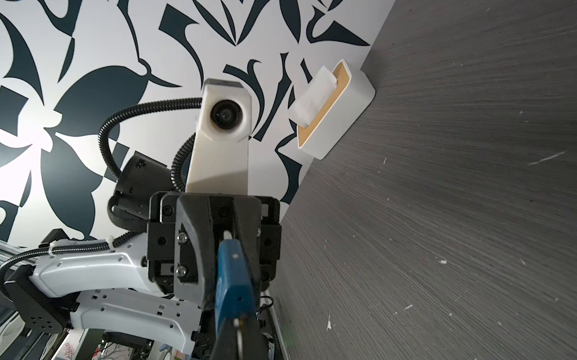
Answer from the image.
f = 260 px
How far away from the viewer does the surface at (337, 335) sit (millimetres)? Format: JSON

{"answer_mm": 364}

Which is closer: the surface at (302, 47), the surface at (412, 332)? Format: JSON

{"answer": "surface at (412, 332)"}

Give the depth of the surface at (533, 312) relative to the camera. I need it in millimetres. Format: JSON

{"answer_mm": 227}

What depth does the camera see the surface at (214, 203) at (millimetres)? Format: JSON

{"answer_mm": 174}

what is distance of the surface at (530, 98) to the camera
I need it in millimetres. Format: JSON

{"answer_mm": 299}

